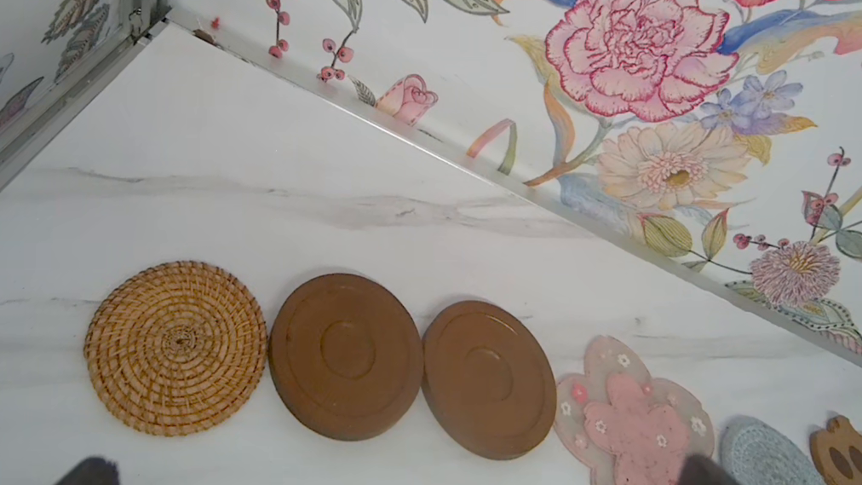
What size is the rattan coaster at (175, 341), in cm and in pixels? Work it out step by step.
Real size ≈ 10.4 cm
Opposite edges: (147, 269), (207, 428)
Size in pixels = √((207 - 147)² + (428 - 269)²) = 170 px
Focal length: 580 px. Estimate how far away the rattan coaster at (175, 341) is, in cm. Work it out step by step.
Depth = focal length · real size / size in pixels = 580 · 10.4 / 170 = 35.5 cm
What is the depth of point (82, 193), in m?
0.404
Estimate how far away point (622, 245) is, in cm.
59.9
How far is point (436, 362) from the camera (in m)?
0.413
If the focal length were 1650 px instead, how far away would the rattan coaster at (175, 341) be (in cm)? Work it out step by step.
Depth = focal length · real size / size in pixels = 1650 · 10.4 / 170 = 100.9 cm
